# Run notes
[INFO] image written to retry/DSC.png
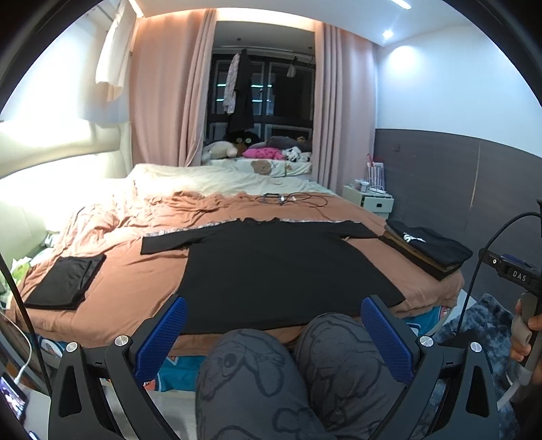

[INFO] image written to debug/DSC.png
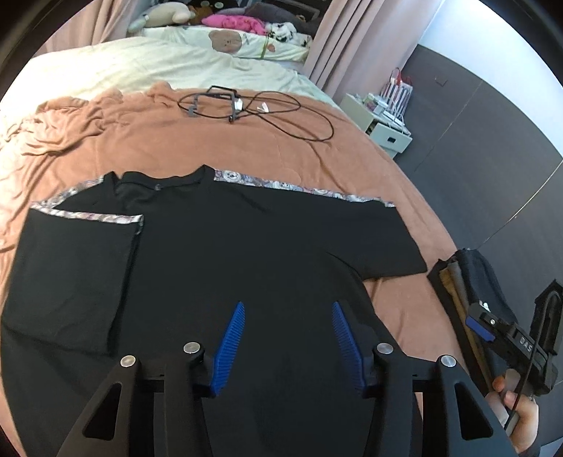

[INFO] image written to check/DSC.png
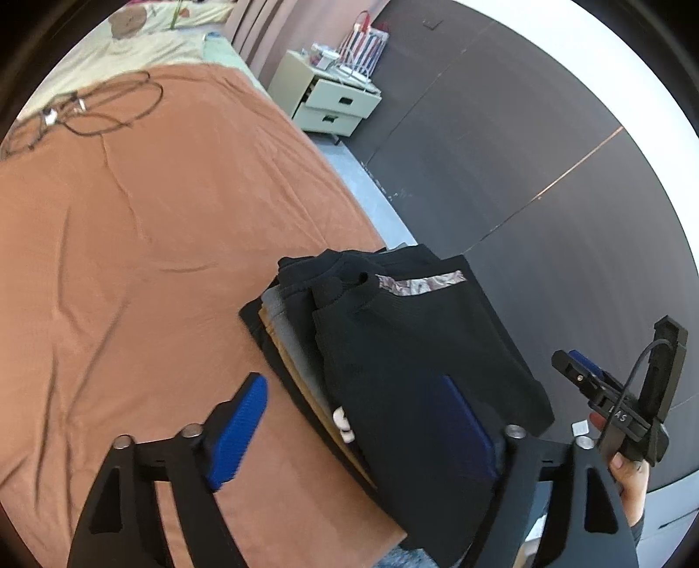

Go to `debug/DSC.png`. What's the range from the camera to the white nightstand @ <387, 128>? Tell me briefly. 117.7 cm.
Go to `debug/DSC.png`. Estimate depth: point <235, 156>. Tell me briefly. Approximately 40.7 cm.
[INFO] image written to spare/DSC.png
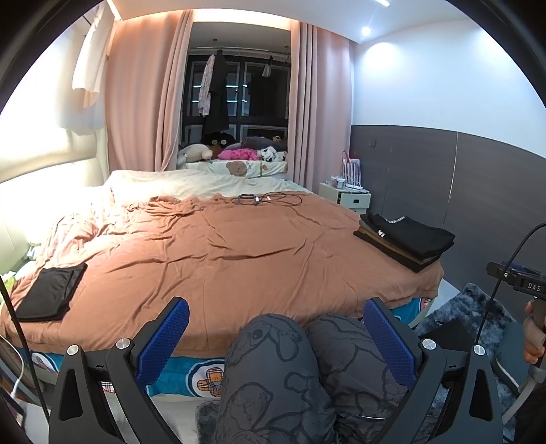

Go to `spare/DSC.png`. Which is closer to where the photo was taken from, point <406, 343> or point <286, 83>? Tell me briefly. The closer one is point <406, 343>.
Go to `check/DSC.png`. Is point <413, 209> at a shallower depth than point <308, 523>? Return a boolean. false
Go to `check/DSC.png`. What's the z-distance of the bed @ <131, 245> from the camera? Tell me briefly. Looks like 22.7 cm.
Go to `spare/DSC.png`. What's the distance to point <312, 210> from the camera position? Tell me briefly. It's roughly 107.8 cm from the lens.
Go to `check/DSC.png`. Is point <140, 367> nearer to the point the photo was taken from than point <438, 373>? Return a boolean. true
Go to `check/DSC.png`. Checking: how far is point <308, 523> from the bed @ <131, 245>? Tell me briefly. Around 35.7 cm.
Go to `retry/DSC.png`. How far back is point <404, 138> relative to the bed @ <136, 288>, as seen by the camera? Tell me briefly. About 110.0 cm.
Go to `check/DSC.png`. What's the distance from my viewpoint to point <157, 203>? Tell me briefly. Its depth is about 26.0 cm.
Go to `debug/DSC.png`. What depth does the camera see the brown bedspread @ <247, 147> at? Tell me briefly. The depth is 42.8 cm.
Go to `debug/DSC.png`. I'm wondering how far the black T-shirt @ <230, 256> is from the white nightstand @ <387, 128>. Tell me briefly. Roughly 132.2 cm in a straight line.
